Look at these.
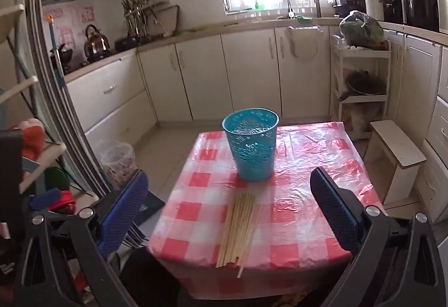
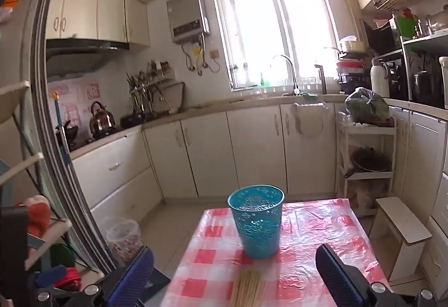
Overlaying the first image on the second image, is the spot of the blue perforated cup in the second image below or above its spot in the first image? below
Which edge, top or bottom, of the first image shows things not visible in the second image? bottom
